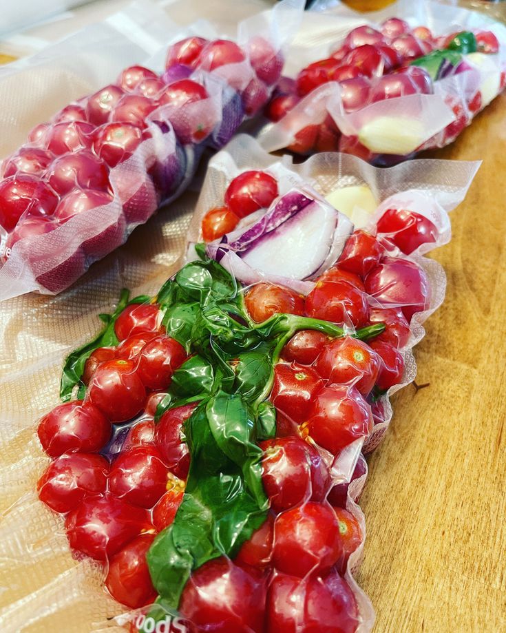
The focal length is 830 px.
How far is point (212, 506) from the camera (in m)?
0.264
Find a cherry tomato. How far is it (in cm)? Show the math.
Position in the image: (104, 525)
Edge pixels: (67, 534), (149, 515)
Span in the image = sqrt((149 - 67)^2 + (534 - 515)^2) = 84 px
Physical span: about 2.7 cm
Depth = focal length * physical span / span in the image = 830 * 2.7 / 84 = 26.7 cm
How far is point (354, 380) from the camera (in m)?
0.287
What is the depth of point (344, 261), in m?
0.342
